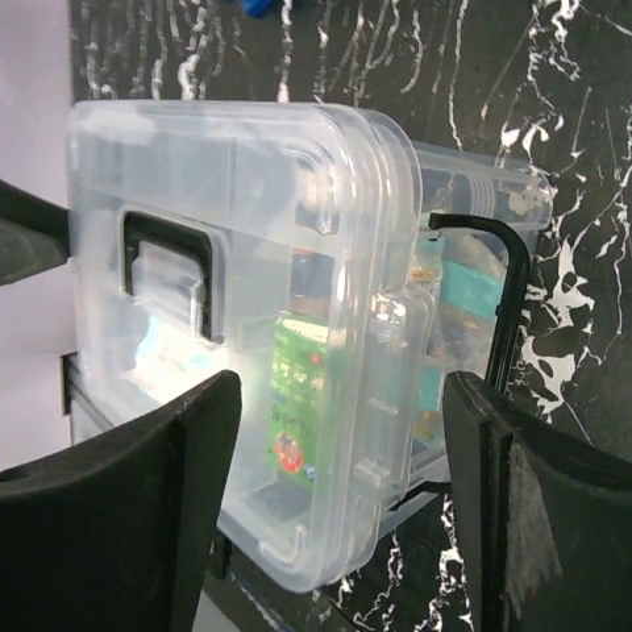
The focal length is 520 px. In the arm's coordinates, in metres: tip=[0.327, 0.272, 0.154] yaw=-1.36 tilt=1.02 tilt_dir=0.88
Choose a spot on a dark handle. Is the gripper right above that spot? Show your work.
Dark handle: at (182, 240)
Spot straight below the gripper: (361, 374)
Gap right in the image: about -0.087 m
Gap up in the image: about 0.040 m
Image right, in the arm's axes = (cos(yaw), sin(yaw)) = (cos(-1.36), sin(-1.36)) = (0.209, -0.978)
Image up, in the arm's axes = (-sin(yaw), cos(yaw)) = (0.978, 0.209)
Move = gap right * image right + gap up * image up = -0.087 * (0.209, -0.978) + 0.040 * (0.978, 0.209) = (0.021, 0.093) m
Target = tip + move = (0.327, 0.272) + (0.021, 0.093) = (0.348, 0.365) m
Length of the move = sqrt(0.021^2 + 0.093^2) = 0.095 m
Lined up (within 0.02 m)? 0.095 >= 0.02, so no
